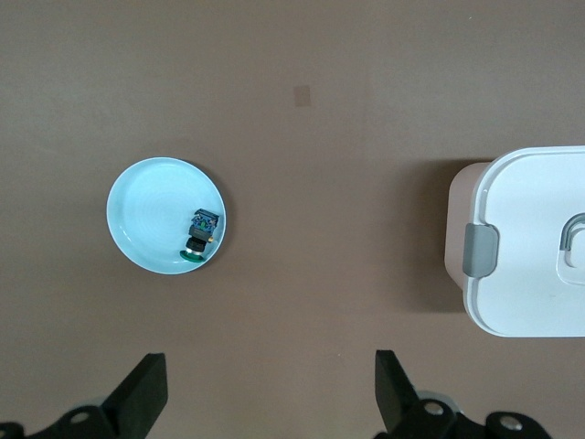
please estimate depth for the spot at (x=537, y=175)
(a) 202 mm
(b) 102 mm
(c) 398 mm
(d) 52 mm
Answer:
c
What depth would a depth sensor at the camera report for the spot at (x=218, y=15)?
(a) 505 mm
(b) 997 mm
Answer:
a
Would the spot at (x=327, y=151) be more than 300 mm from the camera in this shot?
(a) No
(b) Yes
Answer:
b
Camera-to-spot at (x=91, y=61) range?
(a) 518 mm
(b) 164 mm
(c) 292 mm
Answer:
a
